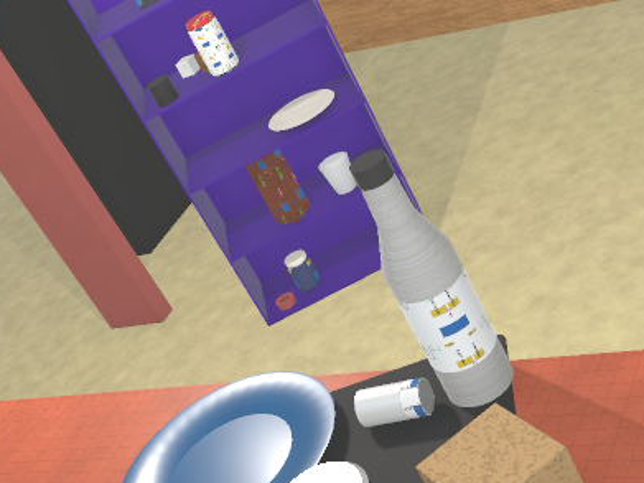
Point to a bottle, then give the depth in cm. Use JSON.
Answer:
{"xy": [434, 289], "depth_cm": 86.9}

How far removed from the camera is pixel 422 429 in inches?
36.71

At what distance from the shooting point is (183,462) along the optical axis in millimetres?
1049

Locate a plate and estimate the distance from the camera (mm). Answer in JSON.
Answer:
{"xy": [224, 462], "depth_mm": 1018}

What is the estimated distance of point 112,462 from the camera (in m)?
1.115

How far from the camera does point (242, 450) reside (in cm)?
102.0
